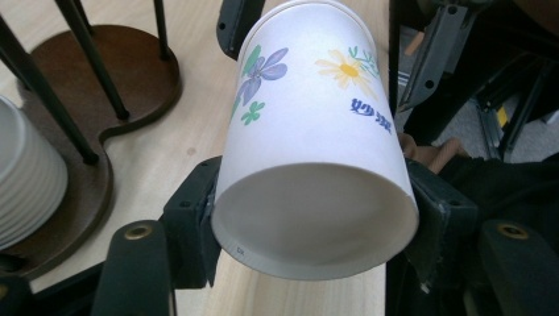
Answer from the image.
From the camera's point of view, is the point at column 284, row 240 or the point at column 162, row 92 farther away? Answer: The point at column 162, row 92.
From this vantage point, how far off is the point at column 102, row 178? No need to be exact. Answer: 7 in.
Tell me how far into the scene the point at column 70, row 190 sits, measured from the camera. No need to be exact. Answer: 7 in.
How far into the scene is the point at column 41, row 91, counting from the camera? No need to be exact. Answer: 5 in.
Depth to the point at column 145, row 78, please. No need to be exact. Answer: 9 in.
